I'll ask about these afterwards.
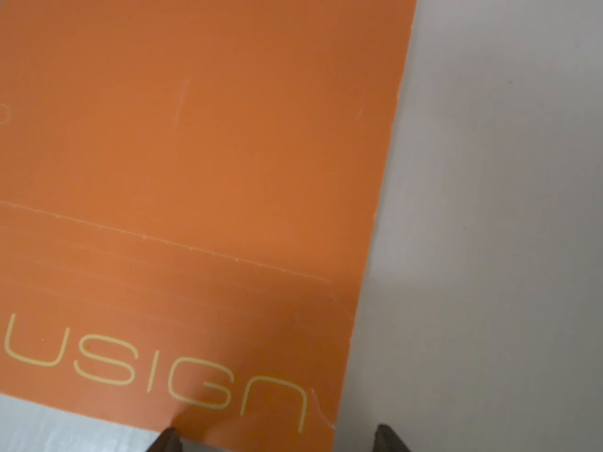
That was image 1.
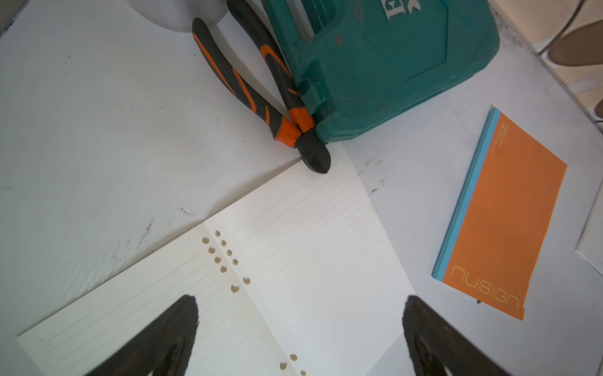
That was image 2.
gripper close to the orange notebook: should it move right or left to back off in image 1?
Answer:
right
